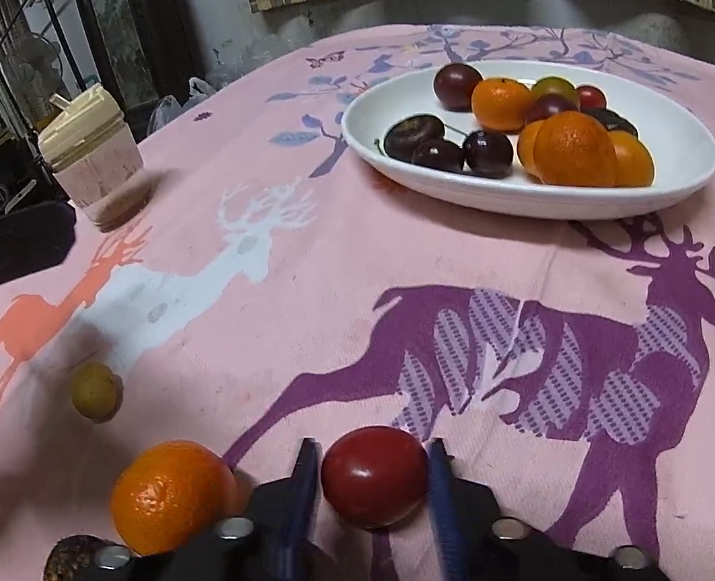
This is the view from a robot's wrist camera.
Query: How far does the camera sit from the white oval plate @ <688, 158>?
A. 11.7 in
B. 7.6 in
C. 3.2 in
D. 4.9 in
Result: B
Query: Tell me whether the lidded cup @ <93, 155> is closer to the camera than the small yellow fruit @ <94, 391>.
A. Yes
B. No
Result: B
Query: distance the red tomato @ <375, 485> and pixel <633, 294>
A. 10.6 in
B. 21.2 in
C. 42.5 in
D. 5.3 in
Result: D
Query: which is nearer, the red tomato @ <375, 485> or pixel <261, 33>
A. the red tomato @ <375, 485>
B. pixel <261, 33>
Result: A
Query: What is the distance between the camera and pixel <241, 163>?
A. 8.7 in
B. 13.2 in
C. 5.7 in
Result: B
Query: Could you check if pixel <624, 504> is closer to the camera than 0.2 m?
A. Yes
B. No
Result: A
